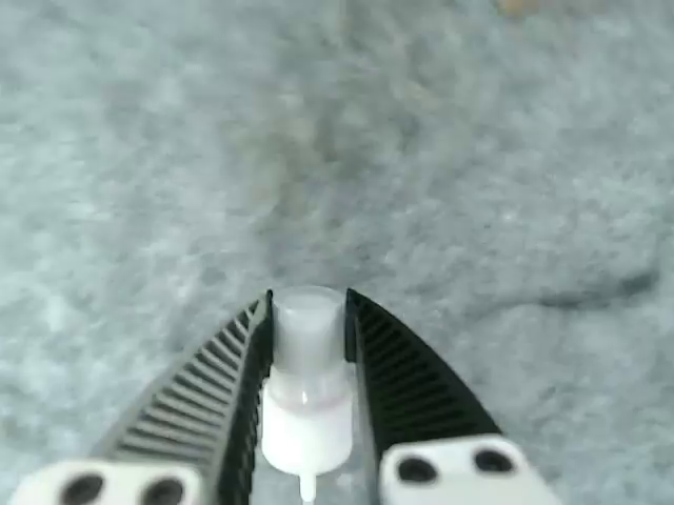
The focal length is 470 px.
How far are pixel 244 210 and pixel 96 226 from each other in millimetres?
46

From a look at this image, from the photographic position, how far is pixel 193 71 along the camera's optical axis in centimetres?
13.5

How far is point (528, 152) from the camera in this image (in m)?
0.138

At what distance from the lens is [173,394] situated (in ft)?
0.304

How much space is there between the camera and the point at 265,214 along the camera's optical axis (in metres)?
0.144

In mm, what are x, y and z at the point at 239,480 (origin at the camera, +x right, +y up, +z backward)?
(-17, -39, -82)

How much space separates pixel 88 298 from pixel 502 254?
13.0cm

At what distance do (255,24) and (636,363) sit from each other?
0.508 feet

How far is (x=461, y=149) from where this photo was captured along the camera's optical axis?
138 mm

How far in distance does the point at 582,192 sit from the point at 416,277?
5.4cm

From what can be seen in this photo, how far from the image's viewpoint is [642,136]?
0.446ft

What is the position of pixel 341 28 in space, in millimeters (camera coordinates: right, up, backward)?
(2, 63, -131)

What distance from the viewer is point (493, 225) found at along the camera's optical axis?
0.470 ft

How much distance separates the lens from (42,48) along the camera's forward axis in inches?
5.30

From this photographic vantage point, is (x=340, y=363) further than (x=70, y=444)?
No

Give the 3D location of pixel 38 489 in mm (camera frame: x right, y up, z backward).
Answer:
(-42, -33, -67)

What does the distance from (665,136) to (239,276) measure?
131 millimetres

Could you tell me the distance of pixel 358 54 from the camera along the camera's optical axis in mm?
133

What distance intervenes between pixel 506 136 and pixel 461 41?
0.095 feet
